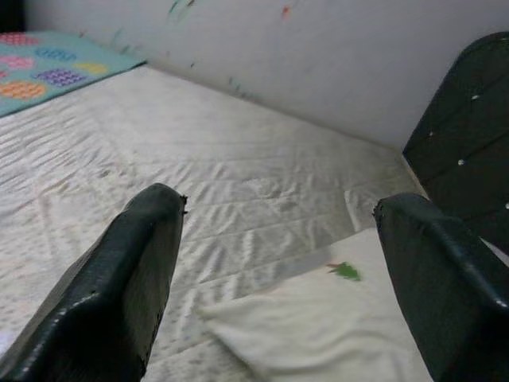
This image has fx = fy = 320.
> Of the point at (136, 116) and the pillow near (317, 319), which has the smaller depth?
The pillow near (317, 319)
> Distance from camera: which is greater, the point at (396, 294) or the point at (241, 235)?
The point at (241, 235)
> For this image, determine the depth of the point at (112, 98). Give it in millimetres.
About 1090 mm
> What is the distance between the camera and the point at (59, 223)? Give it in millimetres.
About 595 mm
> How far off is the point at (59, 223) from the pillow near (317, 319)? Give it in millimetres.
About 482 mm
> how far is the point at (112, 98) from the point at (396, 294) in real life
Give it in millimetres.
About 1171 mm
